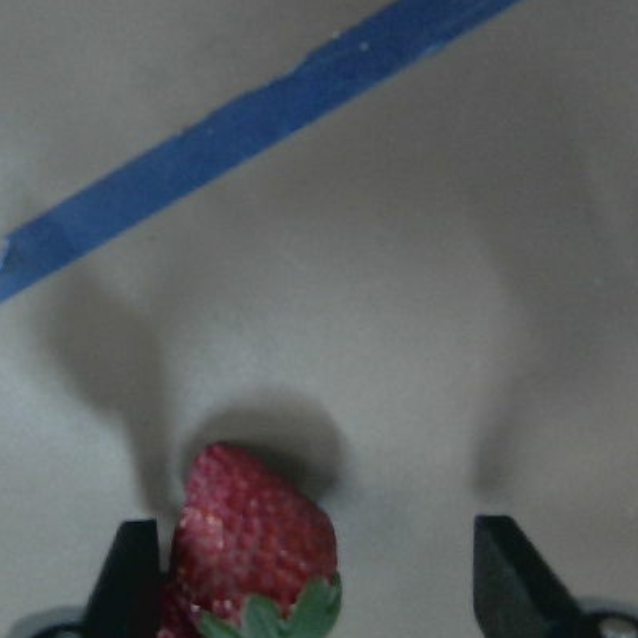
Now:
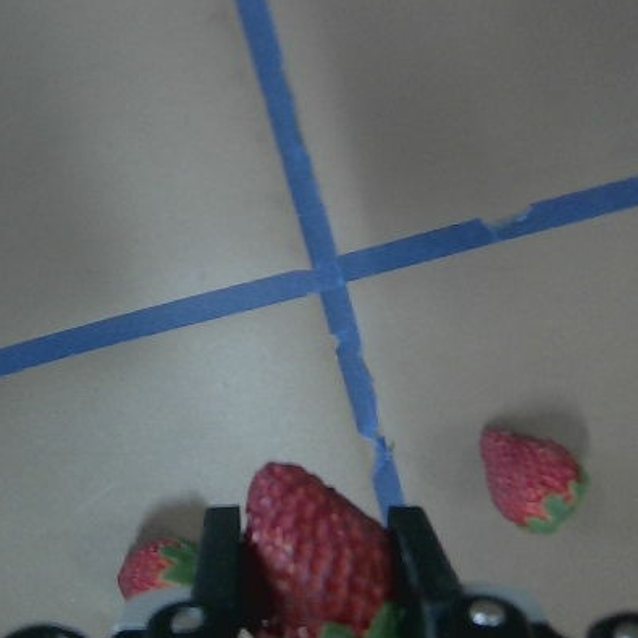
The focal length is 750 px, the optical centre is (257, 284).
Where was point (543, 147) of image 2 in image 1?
out of view
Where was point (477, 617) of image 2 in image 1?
on the gripper
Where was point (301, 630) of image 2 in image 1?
moved
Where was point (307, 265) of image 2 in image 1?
out of view
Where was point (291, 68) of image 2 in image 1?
out of view
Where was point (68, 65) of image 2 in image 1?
out of view
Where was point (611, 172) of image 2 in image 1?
[117, 142]
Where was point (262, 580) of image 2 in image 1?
moved
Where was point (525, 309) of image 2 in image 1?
[82, 404]
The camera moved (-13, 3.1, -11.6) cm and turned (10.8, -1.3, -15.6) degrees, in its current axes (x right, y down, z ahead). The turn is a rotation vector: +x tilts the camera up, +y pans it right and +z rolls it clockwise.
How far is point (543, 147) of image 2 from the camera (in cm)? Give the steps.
Same point in image 1: out of view, so can't triangulate
Estimated depth ~ 24.0 cm
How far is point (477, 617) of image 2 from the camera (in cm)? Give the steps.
Same point in image 1: it moves with the camera, so can't triangulate
Estimated depth ~ 11.1 cm
